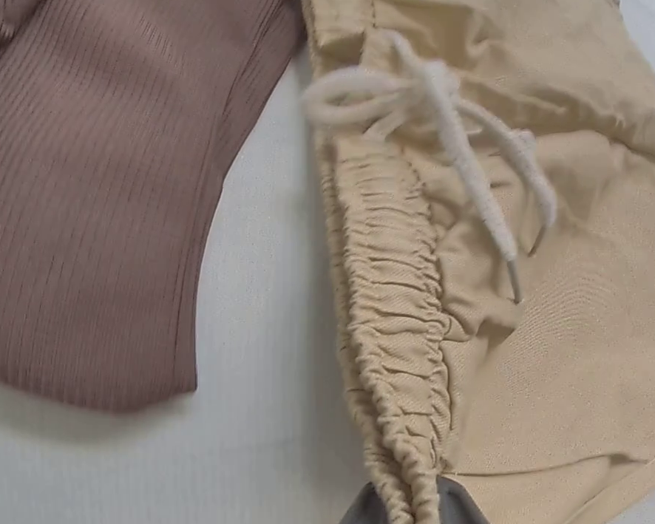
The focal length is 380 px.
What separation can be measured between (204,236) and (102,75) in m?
0.066

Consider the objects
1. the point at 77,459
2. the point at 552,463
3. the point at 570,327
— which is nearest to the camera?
the point at 77,459

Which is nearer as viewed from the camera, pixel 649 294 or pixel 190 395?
pixel 190 395

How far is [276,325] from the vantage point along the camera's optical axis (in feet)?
0.452

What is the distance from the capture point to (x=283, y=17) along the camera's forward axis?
0.560ft

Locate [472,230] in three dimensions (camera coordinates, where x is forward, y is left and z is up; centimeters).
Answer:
(12.0, -4.7, 1.1)

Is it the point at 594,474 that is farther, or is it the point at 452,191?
the point at 594,474

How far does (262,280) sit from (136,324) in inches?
1.92

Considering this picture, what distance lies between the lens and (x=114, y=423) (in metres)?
0.111

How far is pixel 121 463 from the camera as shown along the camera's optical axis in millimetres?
108

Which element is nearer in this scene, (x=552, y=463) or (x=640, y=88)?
(x=552, y=463)

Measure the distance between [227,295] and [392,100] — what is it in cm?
8.8

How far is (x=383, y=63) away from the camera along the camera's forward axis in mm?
141

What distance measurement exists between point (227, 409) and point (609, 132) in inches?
11.45

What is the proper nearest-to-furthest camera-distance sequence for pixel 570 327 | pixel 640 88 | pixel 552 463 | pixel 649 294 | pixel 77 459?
pixel 77 459 → pixel 552 463 → pixel 570 327 → pixel 649 294 → pixel 640 88

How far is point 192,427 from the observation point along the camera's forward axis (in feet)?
0.389

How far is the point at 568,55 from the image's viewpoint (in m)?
0.226

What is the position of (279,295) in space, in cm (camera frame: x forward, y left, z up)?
(14.1, 1.8, -1.2)

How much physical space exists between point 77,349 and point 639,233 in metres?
0.331

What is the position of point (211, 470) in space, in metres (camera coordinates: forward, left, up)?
(0.116, 0.040, -0.067)

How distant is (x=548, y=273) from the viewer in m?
0.180

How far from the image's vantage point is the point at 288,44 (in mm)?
172

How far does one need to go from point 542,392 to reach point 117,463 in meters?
0.179
